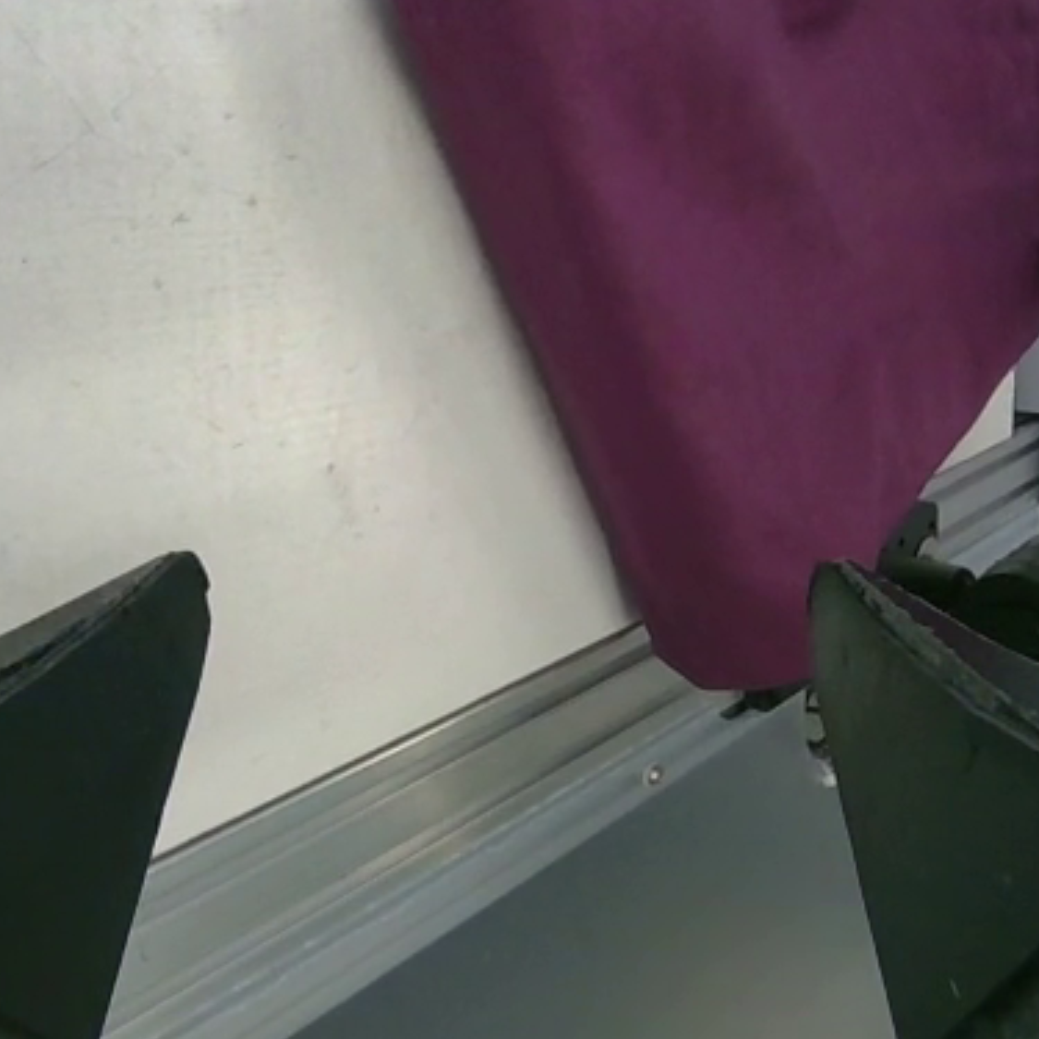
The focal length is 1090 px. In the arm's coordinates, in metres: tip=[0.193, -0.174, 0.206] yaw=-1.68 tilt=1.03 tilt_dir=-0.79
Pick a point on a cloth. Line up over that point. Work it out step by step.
Cloth: pixel (749, 92)
Going straight down, the gripper lands at: (3, 434)
Offset right in the picture ≈ 0.223 m
Offset up in the picture ≈ 0.104 m
Picture right, in the arm's axes = (cos(yaw), sin(yaw)) = (cos(-1.68), sin(-1.68)) = (-0.109, -0.994)
Picture up, in the arm's axes = (-sin(yaw), cos(yaw)) = (0.994, -0.109)
Move = offset right * picture right + offset up * picture up = 0.223 * (-0.109, -0.994) + 0.104 * (0.994, -0.109) = (0.079, -0.233) m
New position = tip + move = (0.193, -0.174) + (0.079, -0.233) = (0.272, -0.407) m
Distance to move = sqrt(0.079^2 + (-0.233)^2) = 0.246 m
Lined up to begin with (within 0.02 m)? 0.246 >= 0.02, so no
